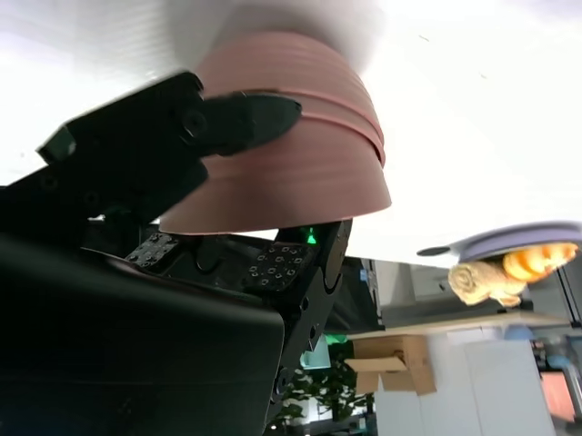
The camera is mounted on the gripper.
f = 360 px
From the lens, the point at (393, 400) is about 209.6 centimeters away.
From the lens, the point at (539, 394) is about 157.2 centimeters away.
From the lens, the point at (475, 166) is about 34.9 centimeters away.
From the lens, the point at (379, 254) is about 63.2 centimeters away.
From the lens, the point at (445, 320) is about 163.3 centimeters away.
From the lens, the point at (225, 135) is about 9.1 centimeters away.
